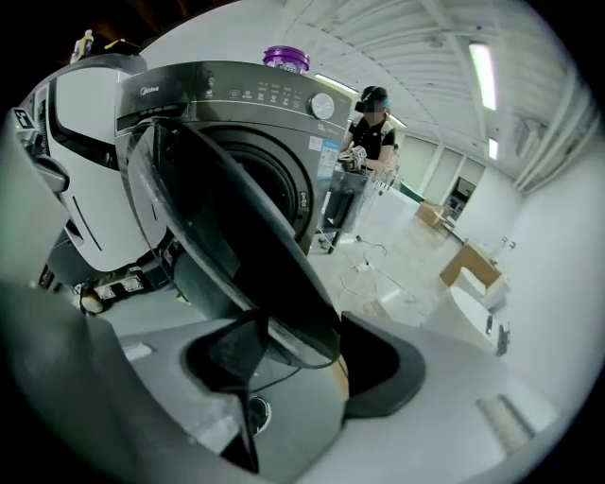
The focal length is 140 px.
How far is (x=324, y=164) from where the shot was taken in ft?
1.230

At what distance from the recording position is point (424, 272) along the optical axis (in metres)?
1.592

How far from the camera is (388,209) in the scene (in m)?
2.353

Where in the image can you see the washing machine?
(254,105)

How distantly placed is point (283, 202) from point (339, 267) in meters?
1.116

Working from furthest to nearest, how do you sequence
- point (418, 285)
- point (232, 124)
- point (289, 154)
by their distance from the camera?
point (418, 285) > point (289, 154) > point (232, 124)

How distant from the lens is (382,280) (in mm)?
1345

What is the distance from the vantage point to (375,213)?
257.9 cm

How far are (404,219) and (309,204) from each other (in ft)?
8.800

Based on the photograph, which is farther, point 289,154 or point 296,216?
point 296,216

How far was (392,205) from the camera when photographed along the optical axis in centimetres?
227.0

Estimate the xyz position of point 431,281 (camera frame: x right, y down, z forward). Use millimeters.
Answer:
(1705, 508, 1473)

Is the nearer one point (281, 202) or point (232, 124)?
point (232, 124)

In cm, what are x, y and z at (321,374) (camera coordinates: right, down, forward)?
(8.0, 54.0, 45.8)

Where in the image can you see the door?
[237, 236]

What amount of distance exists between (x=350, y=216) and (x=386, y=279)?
0.798 m

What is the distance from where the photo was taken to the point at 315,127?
29.4 centimetres

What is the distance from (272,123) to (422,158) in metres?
6.021

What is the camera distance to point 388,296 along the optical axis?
1196 millimetres
